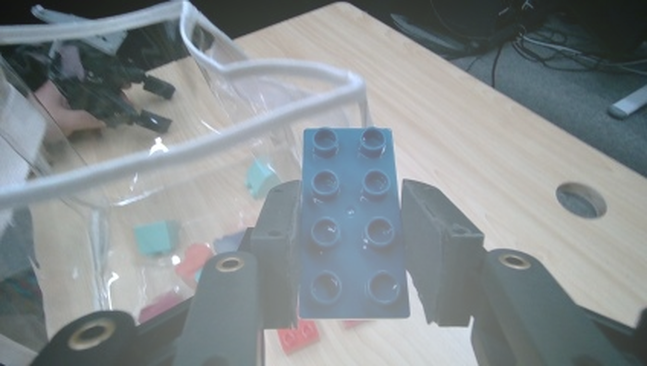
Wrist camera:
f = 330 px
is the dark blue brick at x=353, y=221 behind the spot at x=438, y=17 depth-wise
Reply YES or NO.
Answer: NO
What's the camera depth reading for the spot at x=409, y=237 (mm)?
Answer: 94 mm
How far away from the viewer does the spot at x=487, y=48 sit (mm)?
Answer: 1602 mm
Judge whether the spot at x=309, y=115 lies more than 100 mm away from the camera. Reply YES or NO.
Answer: YES
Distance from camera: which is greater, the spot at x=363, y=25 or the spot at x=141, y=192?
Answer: The spot at x=363, y=25
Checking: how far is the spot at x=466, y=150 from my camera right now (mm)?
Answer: 412 mm
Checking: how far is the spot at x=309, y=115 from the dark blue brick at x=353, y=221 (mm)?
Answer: 72 mm
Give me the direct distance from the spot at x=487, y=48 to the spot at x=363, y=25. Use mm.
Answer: 1287 mm
